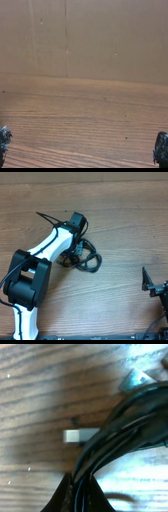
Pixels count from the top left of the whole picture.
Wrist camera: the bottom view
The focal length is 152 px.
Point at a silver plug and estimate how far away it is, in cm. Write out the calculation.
Location: (79, 435)
Edge pixels: (63, 436), (92, 435)
Size in the image = √((92 - 63)² + (436 - 435)²) = 29 px
Real size ≈ 1.8 cm
Depth = focal length · real size / size in the image = 152 · 1.8 / 29 = 9.4 cm
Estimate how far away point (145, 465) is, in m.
0.093
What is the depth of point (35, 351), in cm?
7.8
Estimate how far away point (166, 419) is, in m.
0.072
